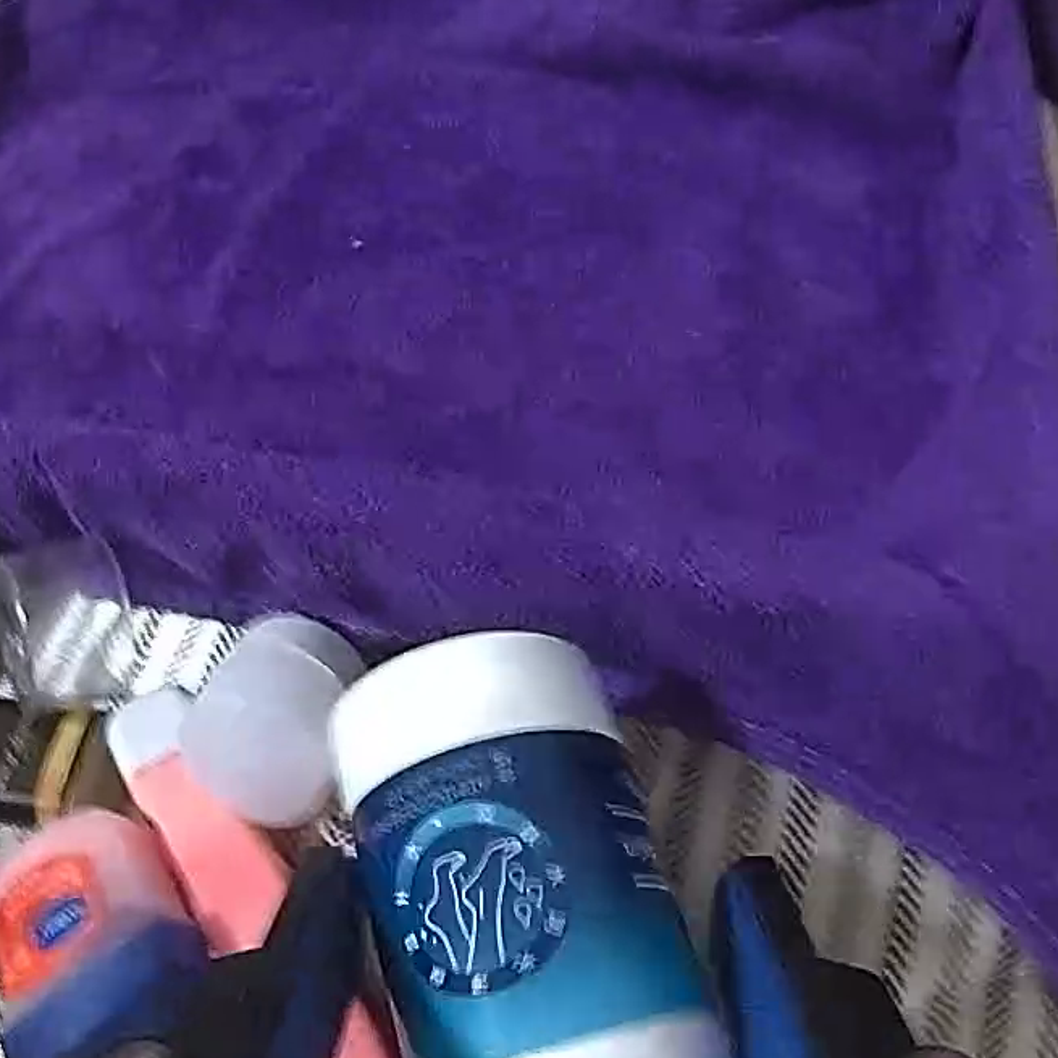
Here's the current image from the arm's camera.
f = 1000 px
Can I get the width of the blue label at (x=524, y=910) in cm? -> 3.2 cm
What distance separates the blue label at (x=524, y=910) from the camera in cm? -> 9.8 cm
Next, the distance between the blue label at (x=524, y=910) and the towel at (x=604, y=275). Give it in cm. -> 13.2 cm
